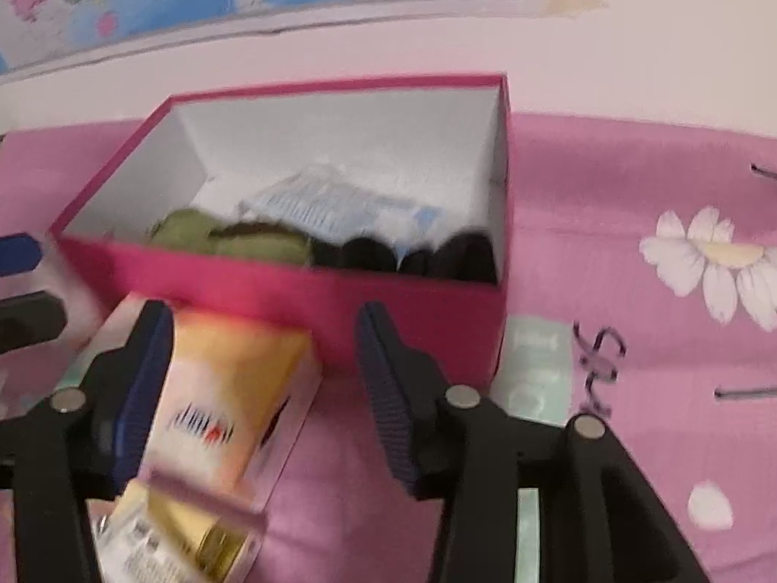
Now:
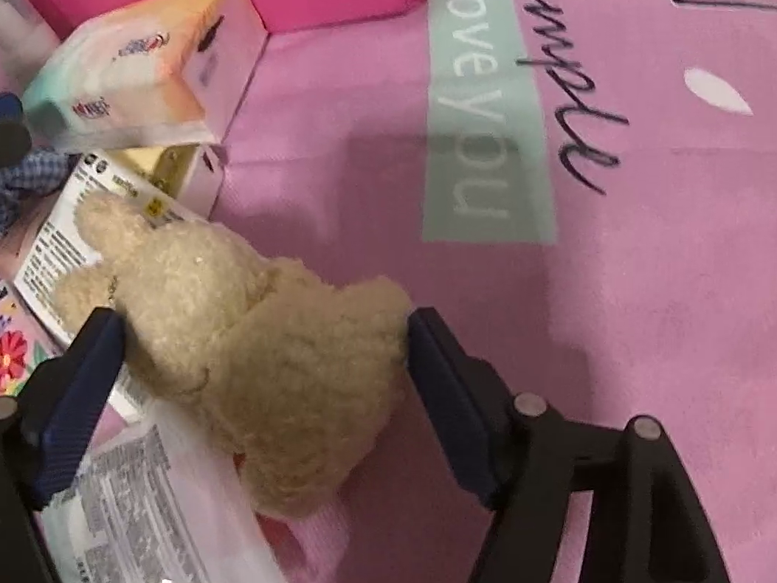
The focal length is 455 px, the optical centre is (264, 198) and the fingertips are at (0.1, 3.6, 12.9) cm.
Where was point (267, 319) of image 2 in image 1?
out of view
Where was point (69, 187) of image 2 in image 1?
[117, 544]
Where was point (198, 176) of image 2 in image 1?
[241, 561]
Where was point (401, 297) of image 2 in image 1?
out of view
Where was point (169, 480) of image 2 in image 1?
out of view
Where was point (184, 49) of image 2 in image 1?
[248, 451]
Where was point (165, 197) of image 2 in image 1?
out of view
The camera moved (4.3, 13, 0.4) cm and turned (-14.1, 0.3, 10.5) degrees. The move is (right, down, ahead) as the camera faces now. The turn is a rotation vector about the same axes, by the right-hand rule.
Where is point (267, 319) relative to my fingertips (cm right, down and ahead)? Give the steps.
Same point in image 1: out of view, so can't triangulate
Depth by eye ≈ 10.2 cm
Right of the camera = (x - centre x) × depth / focal length = (267 - 264) × 10.2 / 455 = 0.1 cm
Down from the camera = (y - centre y) × depth / focal length = (319 - 198) × 10.2 / 455 = 2.7 cm
From the fingertips = (right, down, depth) - fingertips = (0.1, 2.7, 10.2) - (0.1, 3.6, 12.9) = (0.0, -0.9, -2.7) cm
Between the fingers? maybe
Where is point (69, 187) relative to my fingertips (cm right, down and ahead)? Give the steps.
Same point in image 1: (117, 544)
Lens distortion: too large to triangulate
Depth by eye ≈ 18.8 cm
Right of the camera ≈ -8.6 cm
Down from the camera ≈ -0.5 cm
From the fingertips = (right, down, depth) - fingertips = (-8.6, -0.5, 18.8) - (0.1, 3.6, 12.9) = (-8.7, -4.1, 5.9) cm
Between the fingers? no
